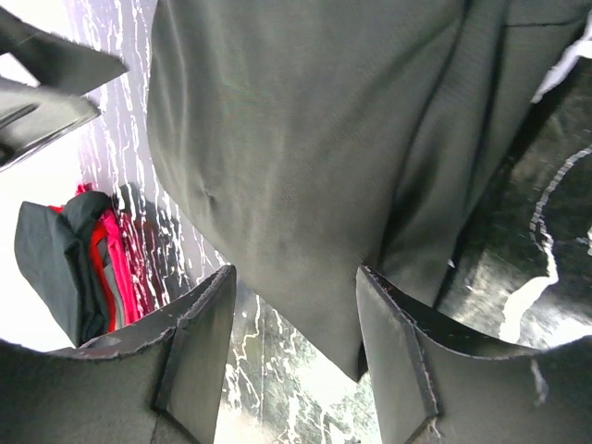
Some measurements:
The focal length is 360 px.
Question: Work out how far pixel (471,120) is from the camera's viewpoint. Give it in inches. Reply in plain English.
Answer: Pixel (471,120) lies at roughly 5.1in from the camera.

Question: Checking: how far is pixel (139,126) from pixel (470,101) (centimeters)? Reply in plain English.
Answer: The straight-line distance between pixel (139,126) and pixel (470,101) is 36.6cm.

